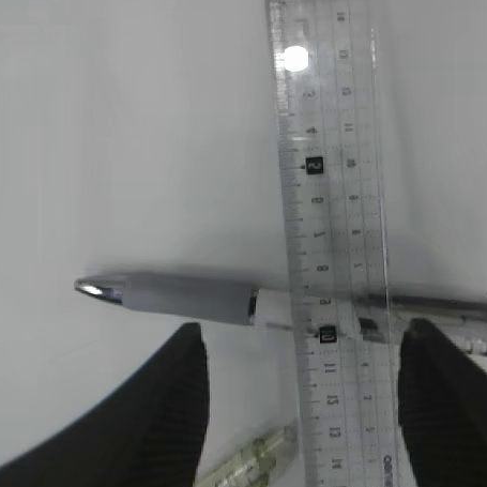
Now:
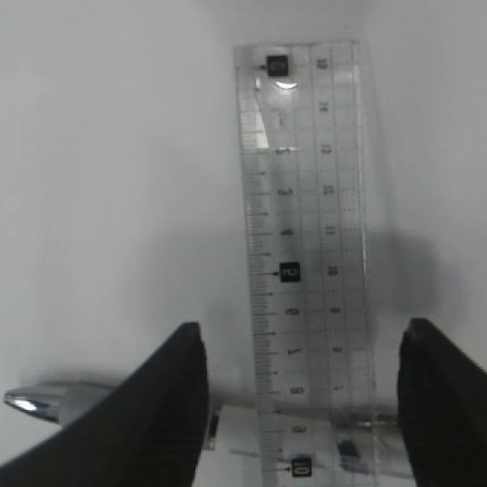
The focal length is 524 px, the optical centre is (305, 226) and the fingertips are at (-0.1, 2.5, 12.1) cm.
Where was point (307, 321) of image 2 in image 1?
[330, 208]
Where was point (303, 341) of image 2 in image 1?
[327, 226]
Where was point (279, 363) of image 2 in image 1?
[307, 245]
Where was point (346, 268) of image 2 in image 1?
[362, 160]
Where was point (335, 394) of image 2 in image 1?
[355, 270]
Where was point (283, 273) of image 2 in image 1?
[308, 167]
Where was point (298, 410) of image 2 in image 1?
[323, 286]
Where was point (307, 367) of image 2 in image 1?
[331, 248]
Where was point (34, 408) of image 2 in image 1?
[100, 292]
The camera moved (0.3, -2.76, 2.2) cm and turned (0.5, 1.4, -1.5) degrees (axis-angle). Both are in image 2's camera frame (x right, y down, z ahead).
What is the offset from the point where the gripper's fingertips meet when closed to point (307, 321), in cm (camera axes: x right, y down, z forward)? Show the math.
Same point in image 1: (330, 208)
Lens distortion: small
Corrected for the turn = (330, 208) rotated by (-0.5, -1.4, 1.5) degrees = (318, 213)
Shift in y = 213 - 321 = -108 px
Pixels from centre = 213 - 226 = -13 px
Depth = (focal length * move down - pixels from centre * move ahead) / shift = (524 * (-2.76) - (-13) * 2.2) / (-108) = (-1446.24 - (-28.6)) / (-108) = -1417.64 / (-108) = 13.1 cm
Right of the camera = (x - centre x) * depth / focal length = (307 - 305) * 13.1 / 524 = 0.0 cm
Down from the camera = (y - centre y) * depth / focal length = (321 - 226) * 13.1 / 524 = 2.4 cm
From the fingertips = (right, down, depth) - fingertips = (0.0, 2.4, 13.1) - (-0.1, 2.5, 12.1) = (0.1, -0.1, 1.0) cm
Would the fingertips close on that exact spot? maybe
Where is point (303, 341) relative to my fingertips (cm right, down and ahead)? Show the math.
Same point in image 1: (327, 226)
Lens distortion: small
Corrected for the turn = (327, 226) rotated by (-0.5, -1.4, 1.5) degrees = (314, 231)
Shift in y = 231 - 341 = -110 px
Pixels from centre = 231 - 226 = 5 px
Depth = (focal length * move down - pixels from centre * move ahead) / shift = (524 * (-2.76) - 5 * 2.2) / (-110) = (-1446.24 - 11) / (-110) = -1457.24 / (-110) = 13.2 cm
Right of the camera = (x - centre x) * depth / focal length = (303 - 305) * 13.2 / 524 = -0.1 cm
Down from the camera = (y - centre y) * depth / focal length = (341 - 226) * 13.2 / 524 = 2.9 cm
From the fingertips = (right, down, depth) - fingertips = (-0.1, 2.9, 13.2) - (-0.1, 2.5, 12.1) = (0.0, 0.4, 1.1) cm
Would the fingertips close on that exact spot? maybe
